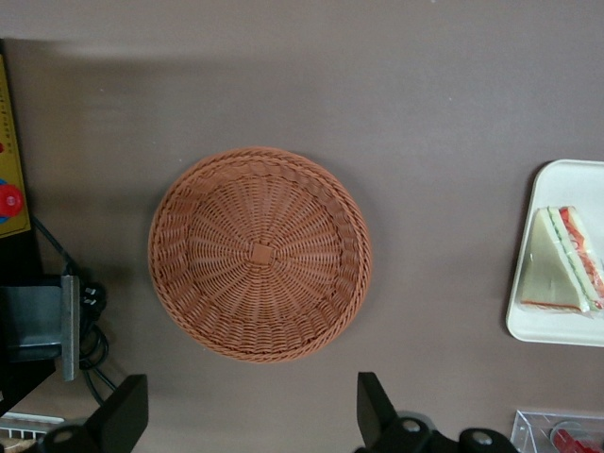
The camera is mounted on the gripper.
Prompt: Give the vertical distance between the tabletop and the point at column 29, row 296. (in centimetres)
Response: 6.7

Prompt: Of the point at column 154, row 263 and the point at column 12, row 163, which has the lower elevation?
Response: point at column 12, row 163

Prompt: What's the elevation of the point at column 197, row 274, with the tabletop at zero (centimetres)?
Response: 1.6

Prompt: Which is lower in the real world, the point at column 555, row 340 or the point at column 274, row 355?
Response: point at column 555, row 340

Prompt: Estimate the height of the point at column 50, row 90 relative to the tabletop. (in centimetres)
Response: 0.0

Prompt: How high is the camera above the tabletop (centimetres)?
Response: 51.0

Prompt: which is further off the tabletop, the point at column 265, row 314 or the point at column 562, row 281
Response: point at column 562, row 281

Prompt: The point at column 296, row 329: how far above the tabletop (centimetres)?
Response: 3.1

